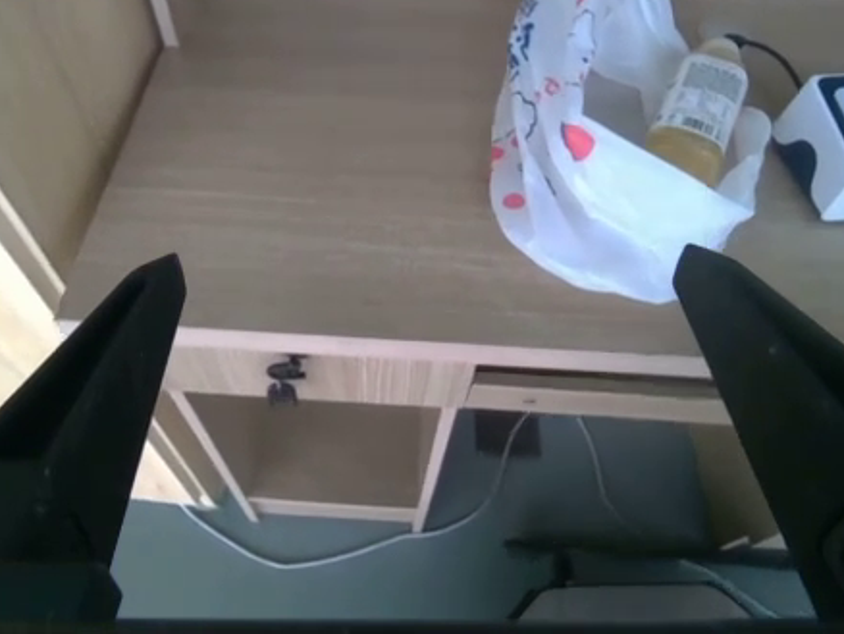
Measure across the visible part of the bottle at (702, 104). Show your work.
Actual size ≈ 5.9 cm
Edge pixels: (668, 88), (735, 119)
Apparent size = √((735 − 668)² + (119 − 88)²) = 74 px
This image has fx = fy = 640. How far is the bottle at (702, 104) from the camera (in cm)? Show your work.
Depth = focal length × actual size / apparent size = 640 × 5.9 / 74 = 51.0 cm
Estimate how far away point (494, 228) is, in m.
0.524
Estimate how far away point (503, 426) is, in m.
1.195
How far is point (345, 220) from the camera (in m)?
0.524
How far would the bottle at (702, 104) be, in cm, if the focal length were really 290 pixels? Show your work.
Depth = focal length × actual size / apparent size = 290 × 5.9 / 74 = 23.1 cm
